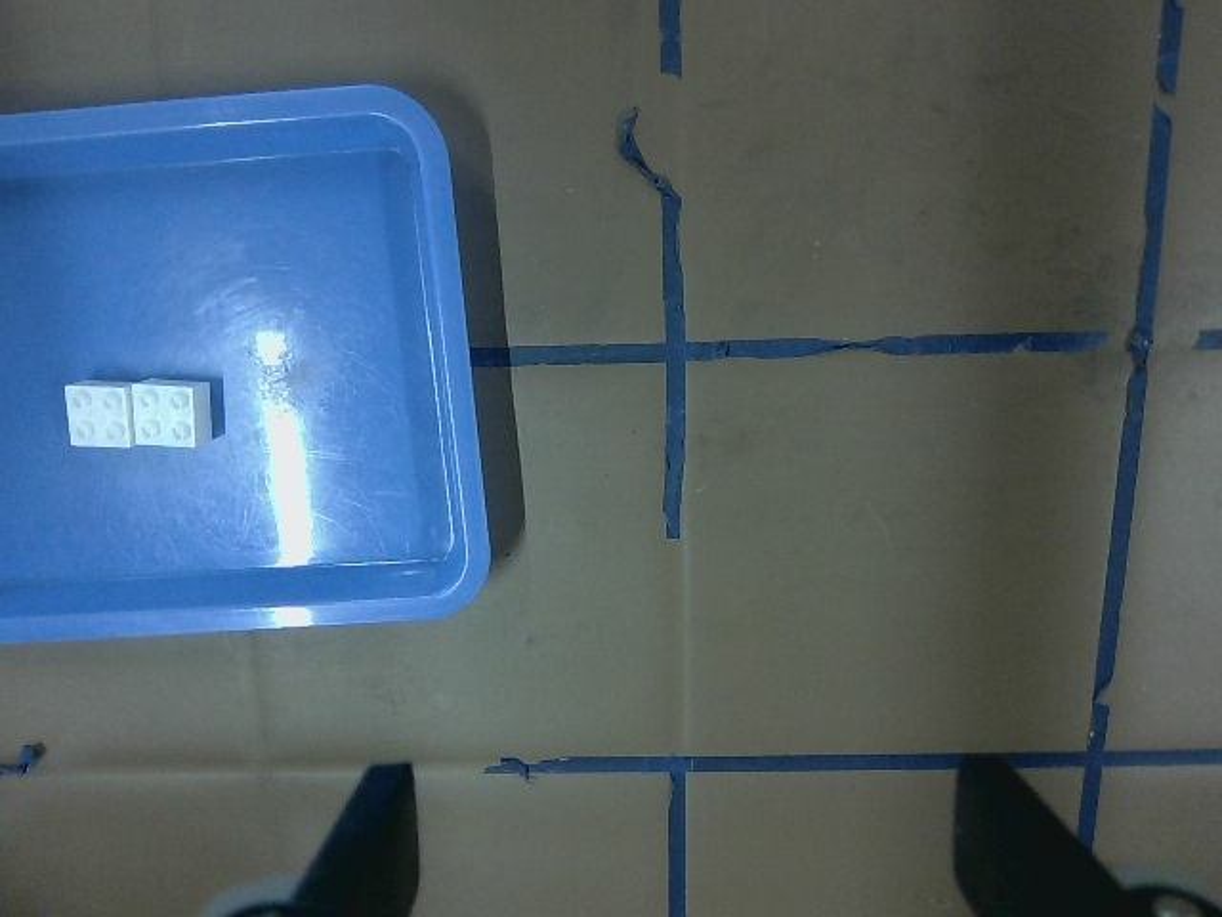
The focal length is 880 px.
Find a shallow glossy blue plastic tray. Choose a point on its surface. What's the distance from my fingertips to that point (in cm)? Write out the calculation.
Where the fingertips would meet: pixel (682, 784), depth ≈ 16.0 cm
Shallow glossy blue plastic tray: pixel (256, 247), depth ≈ 45.1 cm
Forward = object depth − fingertip depth = 45.1 − 16.0 = 29.1 cm
Right of the fingertips ≈ -19.8 cm
Down from the fingertips ≈ -16.5 cm
Distance = √(forward² + right² + down²) = √(29.1² + (-19.8)² + (-16.5)²) = 38.9 cm
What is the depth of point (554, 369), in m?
0.461
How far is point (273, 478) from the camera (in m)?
0.479
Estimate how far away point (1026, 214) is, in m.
0.437
